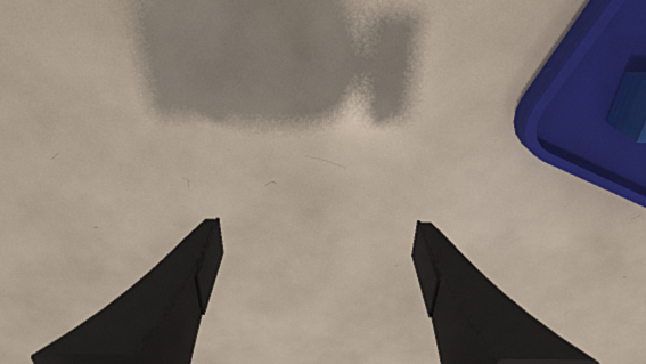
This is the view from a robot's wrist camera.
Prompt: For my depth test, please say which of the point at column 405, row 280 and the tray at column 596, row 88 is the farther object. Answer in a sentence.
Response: The point at column 405, row 280 sits farther back.

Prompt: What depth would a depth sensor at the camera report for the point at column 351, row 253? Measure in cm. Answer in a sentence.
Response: I'd say 26.2 cm.

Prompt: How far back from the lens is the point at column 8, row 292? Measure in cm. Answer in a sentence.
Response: The depth is 27.5 cm.

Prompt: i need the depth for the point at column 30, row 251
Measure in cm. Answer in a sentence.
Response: The camera is 25.9 cm from the point at column 30, row 251.

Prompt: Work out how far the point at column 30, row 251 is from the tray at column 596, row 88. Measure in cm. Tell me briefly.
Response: ~33.1 cm

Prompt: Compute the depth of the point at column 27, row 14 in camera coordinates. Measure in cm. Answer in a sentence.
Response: It's roughly 19.2 cm from the lens.

